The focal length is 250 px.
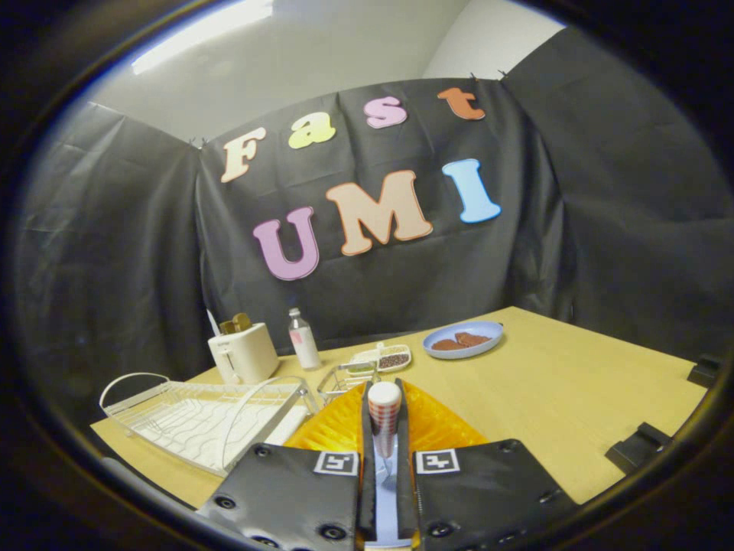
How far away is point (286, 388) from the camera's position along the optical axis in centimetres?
37.7

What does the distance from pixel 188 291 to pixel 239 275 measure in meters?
0.281

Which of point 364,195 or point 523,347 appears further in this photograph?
point 364,195

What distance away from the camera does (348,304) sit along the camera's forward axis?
3.366ft

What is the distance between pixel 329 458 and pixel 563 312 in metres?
1.105

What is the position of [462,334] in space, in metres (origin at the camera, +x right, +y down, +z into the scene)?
(0.252, 0.178, 0.616)

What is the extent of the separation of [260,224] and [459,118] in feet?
3.677

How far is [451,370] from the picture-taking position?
0.453 metres

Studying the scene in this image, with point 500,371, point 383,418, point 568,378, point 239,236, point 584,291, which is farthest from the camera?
point 239,236

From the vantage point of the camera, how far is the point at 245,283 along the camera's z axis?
1.054 m

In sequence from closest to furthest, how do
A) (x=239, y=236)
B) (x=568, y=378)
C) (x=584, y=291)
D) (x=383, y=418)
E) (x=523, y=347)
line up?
(x=383, y=418) → (x=568, y=378) → (x=523, y=347) → (x=584, y=291) → (x=239, y=236)

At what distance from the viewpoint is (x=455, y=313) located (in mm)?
924

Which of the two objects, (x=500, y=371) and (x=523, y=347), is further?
(x=523, y=347)

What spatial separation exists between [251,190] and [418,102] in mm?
976

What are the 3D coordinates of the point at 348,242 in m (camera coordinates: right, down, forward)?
(-0.077, -0.151, 1.007)

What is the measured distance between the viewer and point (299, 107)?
41.13 inches

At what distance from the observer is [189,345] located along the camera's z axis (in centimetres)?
85.8

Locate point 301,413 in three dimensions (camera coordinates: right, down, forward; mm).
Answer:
(-120, 273, 365)

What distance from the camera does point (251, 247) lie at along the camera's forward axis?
1.063m

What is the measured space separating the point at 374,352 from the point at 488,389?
373mm

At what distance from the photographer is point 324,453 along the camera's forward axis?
6.2cm

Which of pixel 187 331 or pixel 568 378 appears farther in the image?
pixel 187 331

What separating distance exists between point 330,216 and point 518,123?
3.463 ft
